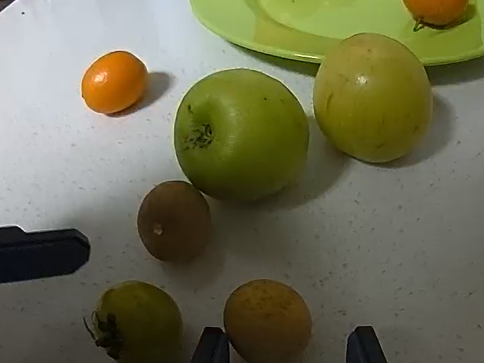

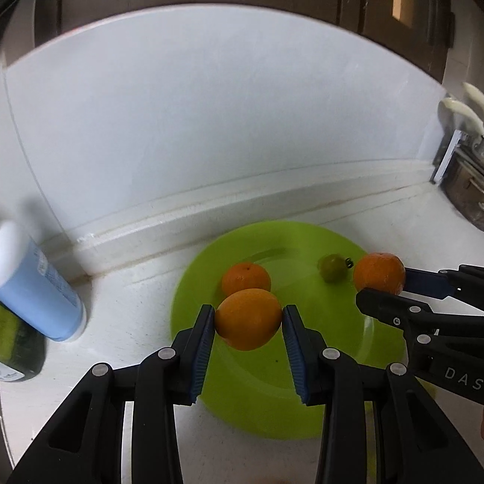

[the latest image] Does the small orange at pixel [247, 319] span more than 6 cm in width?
No.
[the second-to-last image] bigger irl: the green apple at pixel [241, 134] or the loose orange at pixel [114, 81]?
The green apple.
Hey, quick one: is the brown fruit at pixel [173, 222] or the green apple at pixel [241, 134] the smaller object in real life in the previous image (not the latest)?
The brown fruit.
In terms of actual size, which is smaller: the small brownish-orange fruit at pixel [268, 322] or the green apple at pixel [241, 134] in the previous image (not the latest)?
The small brownish-orange fruit.
